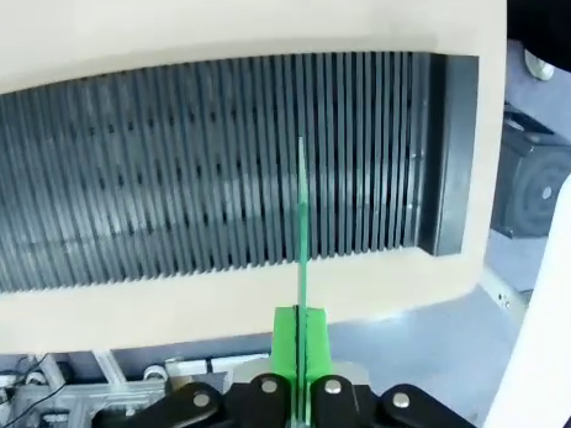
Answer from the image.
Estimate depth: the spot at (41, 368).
around 1.43 metres
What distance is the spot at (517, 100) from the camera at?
around 1.36 metres
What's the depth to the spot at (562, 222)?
around 0.47 metres
